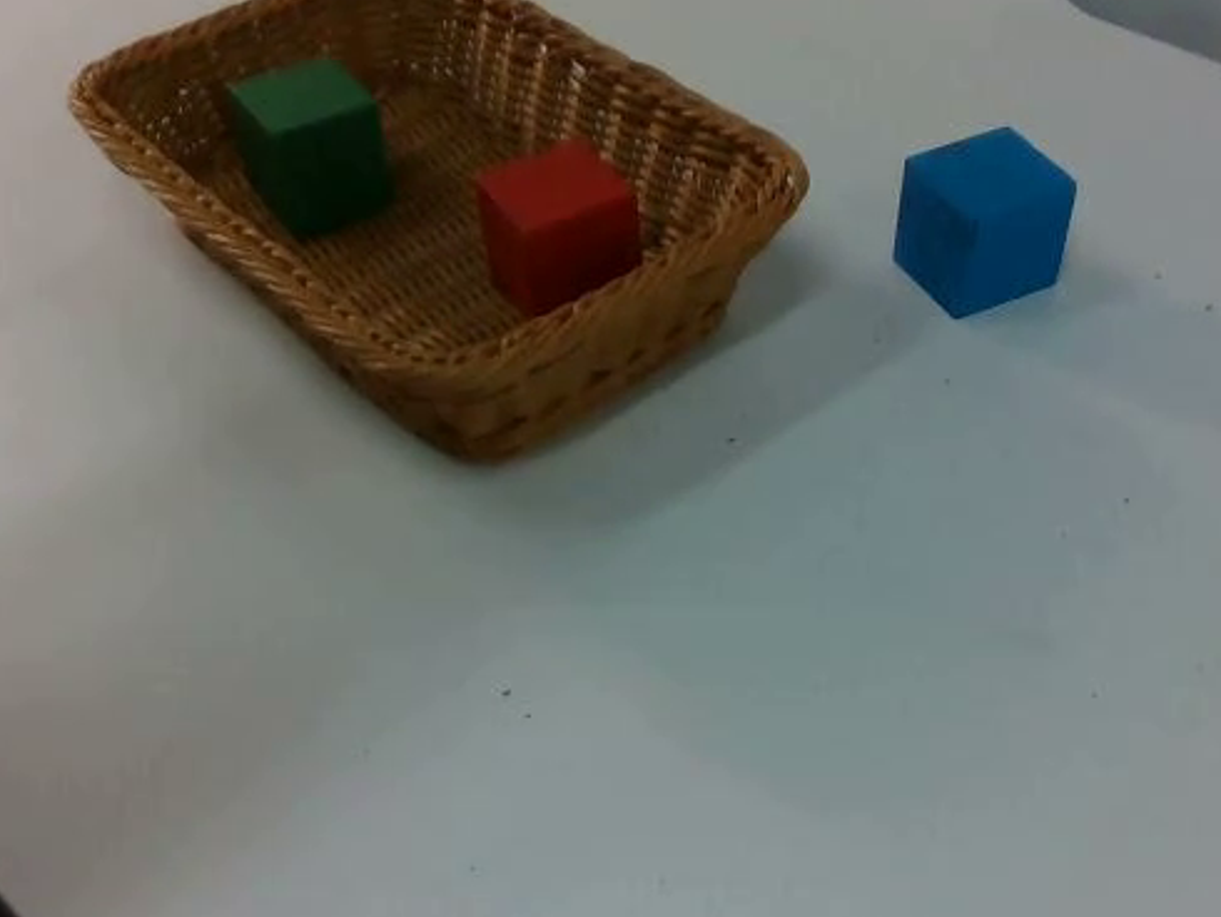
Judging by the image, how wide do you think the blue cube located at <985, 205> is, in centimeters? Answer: 7.5 cm.
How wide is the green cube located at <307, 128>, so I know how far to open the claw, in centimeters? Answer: 6.3 cm.
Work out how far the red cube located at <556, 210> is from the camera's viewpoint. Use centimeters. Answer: 57.7 cm.
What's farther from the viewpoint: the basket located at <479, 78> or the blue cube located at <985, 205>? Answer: The basket.
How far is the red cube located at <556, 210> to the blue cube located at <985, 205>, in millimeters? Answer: 166 mm.
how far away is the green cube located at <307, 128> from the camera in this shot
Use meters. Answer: 0.632 m.
